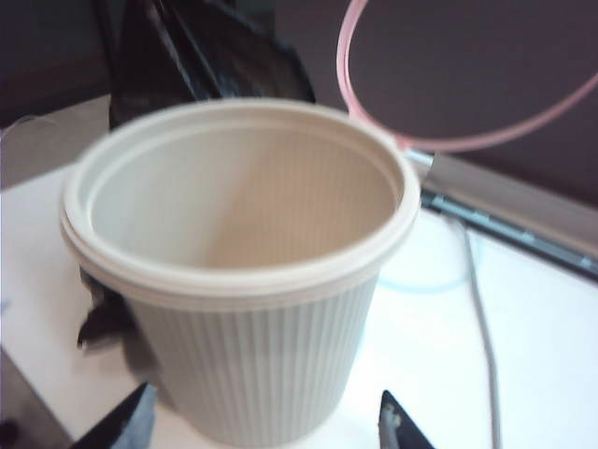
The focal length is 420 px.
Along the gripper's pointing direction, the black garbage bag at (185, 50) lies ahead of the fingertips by 39 centimetres.
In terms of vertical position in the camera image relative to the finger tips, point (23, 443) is further down.
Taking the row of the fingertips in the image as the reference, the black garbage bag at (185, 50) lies above it.
